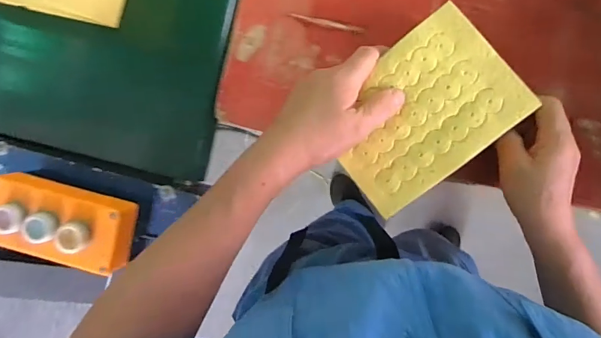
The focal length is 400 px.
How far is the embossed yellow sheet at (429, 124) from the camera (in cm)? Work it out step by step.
Edges: (345, 172), (496, 50)
Actual size ~ 16.6 cm
Size in the image = sqrt((496 - 345)**2 + (172 - 50)**2) = 194 px
Distance from the camera = focal length * actual size / size in the image = 400 * 16.6 / 194 = 34.2 cm
